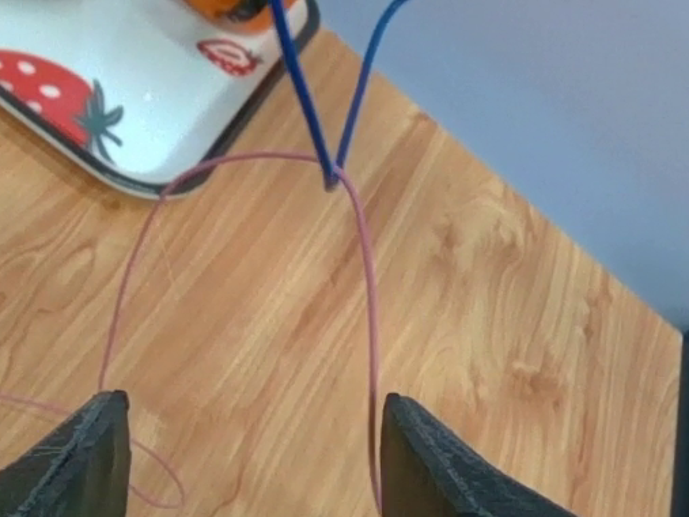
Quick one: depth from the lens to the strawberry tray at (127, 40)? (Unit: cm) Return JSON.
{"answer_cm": 48.5}
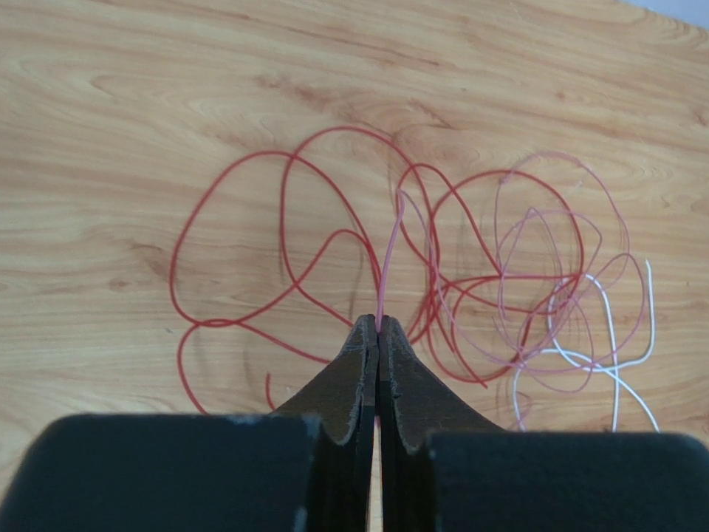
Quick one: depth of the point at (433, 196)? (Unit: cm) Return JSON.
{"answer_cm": 30.6}
